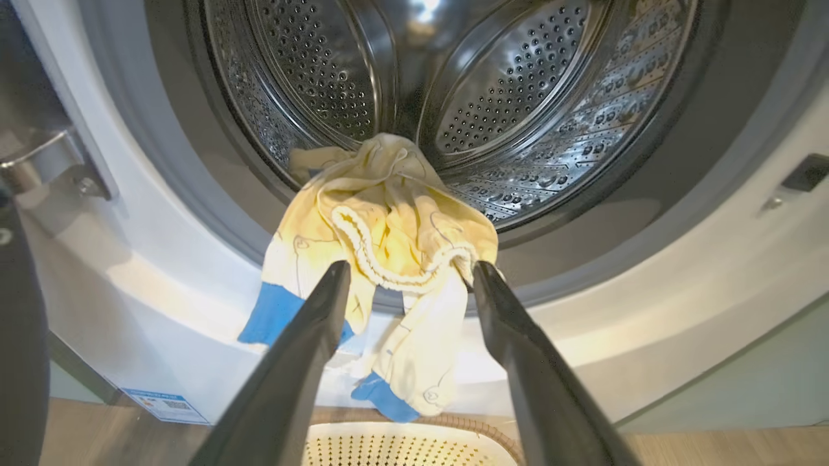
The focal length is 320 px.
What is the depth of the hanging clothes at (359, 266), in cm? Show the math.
Real size ~ 14.1 cm
Edges: (272, 238), (466, 301)
Size in pixels = sqrt((466 - 272)**2 + (301 - 238)**2) = 204 px
Distance from the camera = focal length * real size / size in pixels = 320 * 14.1 / 204 = 22.1 cm
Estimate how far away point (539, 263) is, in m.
0.246
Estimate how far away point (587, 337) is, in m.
0.274
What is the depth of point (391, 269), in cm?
22.4
